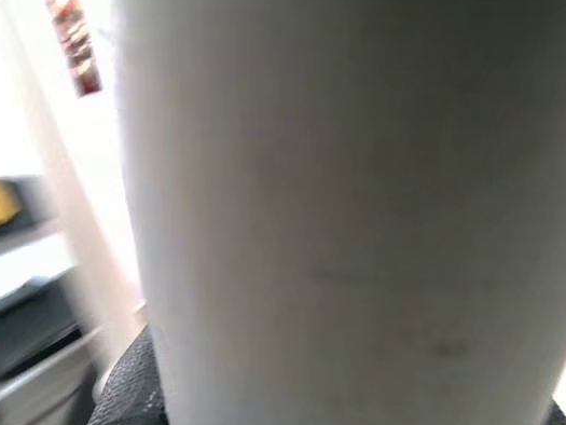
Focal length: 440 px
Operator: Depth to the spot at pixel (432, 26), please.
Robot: 3.9 centimeters
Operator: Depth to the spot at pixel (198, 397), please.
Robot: 6.0 centimeters
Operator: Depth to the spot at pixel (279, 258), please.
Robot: 4.8 centimeters
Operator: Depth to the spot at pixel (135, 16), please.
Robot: 4.4 centimeters
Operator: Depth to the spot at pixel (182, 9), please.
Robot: 4.2 centimeters
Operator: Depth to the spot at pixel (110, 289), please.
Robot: 30.5 centimeters
